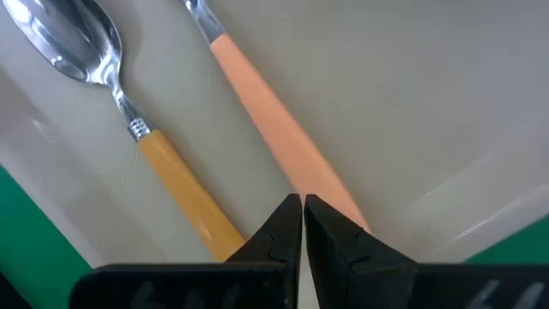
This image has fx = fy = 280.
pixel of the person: not in frame
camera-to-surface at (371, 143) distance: 13 cm
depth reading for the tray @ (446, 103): 13 cm
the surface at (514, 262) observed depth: 13 cm
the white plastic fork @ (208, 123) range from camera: not visible
